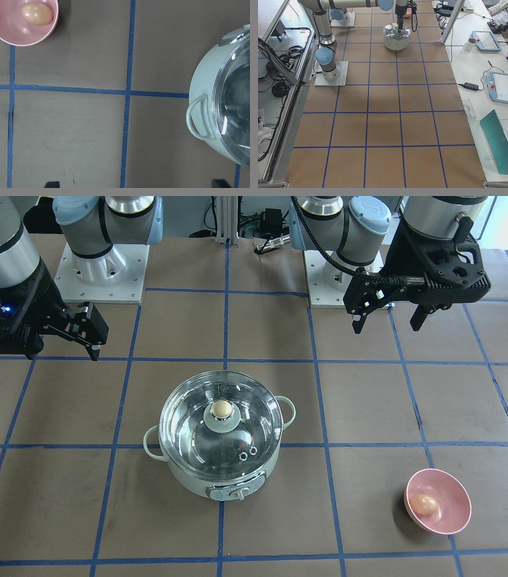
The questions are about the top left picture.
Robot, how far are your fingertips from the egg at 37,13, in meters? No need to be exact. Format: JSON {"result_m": 0.40}
